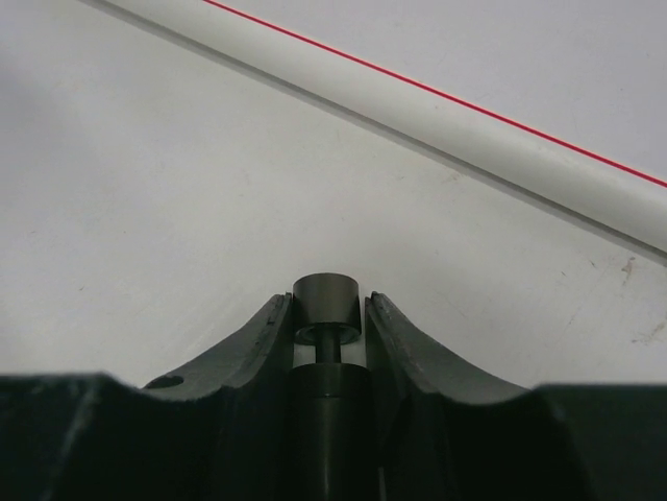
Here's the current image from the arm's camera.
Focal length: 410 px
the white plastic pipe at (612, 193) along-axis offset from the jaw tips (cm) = 3.9
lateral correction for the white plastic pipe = right
